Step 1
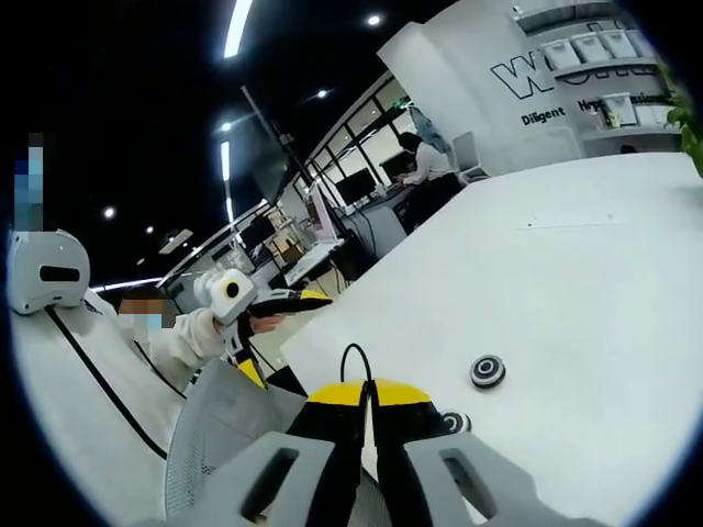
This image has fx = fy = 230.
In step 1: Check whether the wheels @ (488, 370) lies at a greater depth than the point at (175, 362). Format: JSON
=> {"estimate": false}
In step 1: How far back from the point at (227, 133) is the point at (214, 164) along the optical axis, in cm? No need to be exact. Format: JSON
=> {"estimate_cm": 55}
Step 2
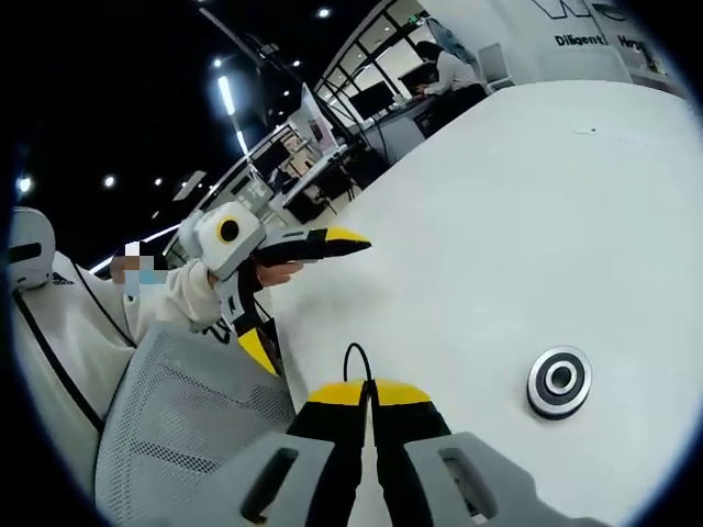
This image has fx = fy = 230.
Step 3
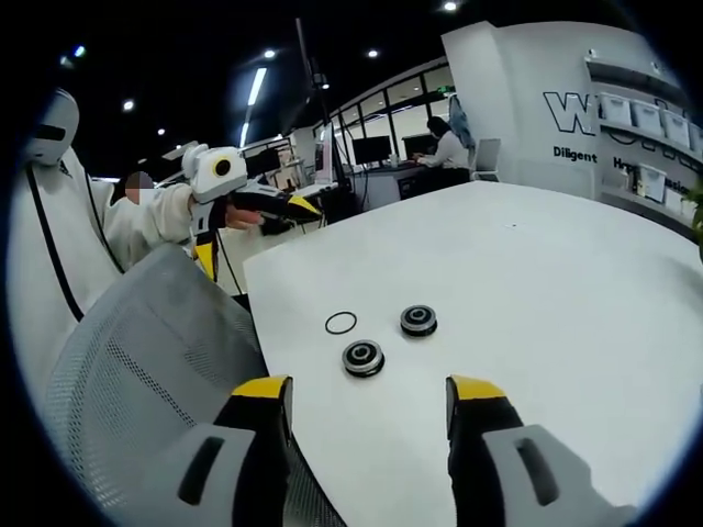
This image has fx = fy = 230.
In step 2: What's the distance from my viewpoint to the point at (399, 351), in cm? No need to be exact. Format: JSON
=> {"estimate_cm": 19}
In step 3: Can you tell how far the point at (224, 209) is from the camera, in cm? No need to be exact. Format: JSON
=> {"estimate_cm": 29}
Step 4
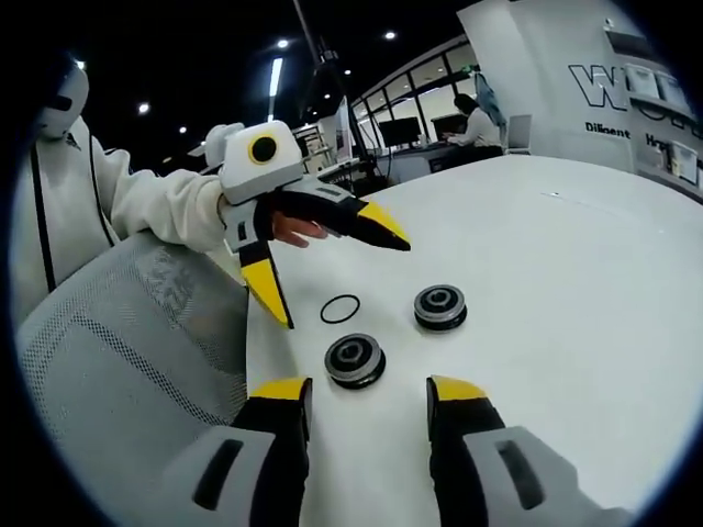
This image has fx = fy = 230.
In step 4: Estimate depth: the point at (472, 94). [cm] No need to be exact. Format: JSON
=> {"estimate_cm": 249}
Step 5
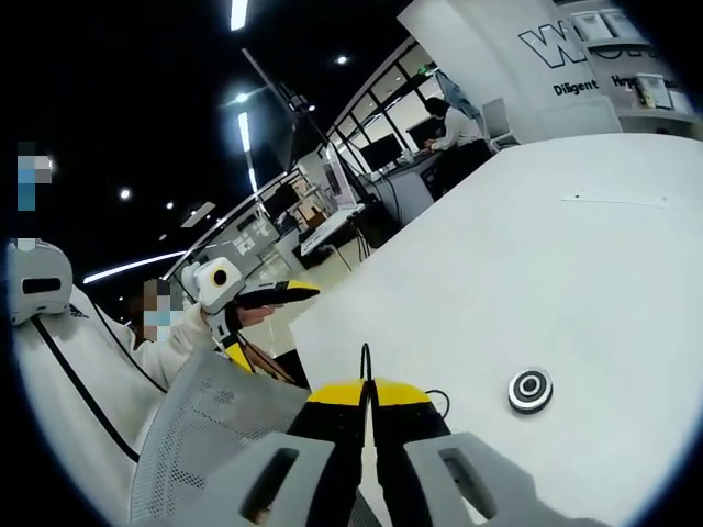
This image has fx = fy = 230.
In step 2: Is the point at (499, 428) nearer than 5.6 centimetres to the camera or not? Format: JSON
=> {"estimate": false}
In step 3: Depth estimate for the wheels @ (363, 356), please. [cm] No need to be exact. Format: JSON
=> {"estimate_cm": 22}
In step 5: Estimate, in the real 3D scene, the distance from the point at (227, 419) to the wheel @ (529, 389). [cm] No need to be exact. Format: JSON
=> {"estimate_cm": 30}
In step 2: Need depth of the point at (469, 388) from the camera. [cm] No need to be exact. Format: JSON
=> {"estimate_cm": 13}
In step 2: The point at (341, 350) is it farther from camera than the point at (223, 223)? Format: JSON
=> {"estimate": true}
